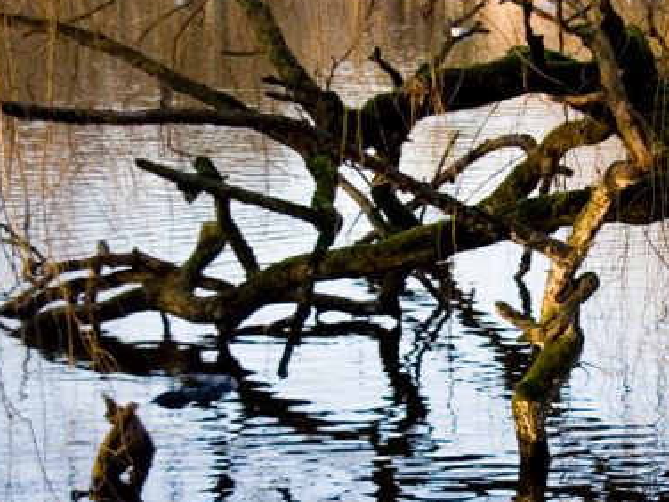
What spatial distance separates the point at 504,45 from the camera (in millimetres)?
18924

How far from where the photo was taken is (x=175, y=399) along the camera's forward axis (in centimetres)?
1004

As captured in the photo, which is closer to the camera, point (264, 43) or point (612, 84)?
point (612, 84)

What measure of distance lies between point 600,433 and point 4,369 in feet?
10.1

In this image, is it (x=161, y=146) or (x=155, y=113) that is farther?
(x=161, y=146)

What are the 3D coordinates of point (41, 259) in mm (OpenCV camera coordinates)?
(-628, 18, 4833)

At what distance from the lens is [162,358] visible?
11.0 m

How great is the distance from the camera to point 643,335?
1040 centimetres

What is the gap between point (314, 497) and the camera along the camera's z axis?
8.29 meters

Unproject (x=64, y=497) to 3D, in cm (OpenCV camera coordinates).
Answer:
(-99, 91, 820)

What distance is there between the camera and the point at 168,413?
32.1ft

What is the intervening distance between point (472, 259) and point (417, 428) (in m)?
4.31

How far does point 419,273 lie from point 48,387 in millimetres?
2019

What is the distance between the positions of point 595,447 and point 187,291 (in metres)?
2.99

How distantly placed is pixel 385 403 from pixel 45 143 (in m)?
5.23

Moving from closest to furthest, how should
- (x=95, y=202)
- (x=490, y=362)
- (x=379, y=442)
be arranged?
(x=379, y=442), (x=490, y=362), (x=95, y=202)

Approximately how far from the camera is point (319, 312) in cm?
1162

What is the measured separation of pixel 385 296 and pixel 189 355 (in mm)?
1013

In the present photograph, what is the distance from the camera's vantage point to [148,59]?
29.8 ft

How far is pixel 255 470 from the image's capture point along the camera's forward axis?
8705mm

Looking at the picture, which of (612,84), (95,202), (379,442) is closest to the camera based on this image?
(612,84)

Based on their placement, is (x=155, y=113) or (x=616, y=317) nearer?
(x=155, y=113)

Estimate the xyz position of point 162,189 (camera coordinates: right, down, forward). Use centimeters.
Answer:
(-114, -41, 1494)
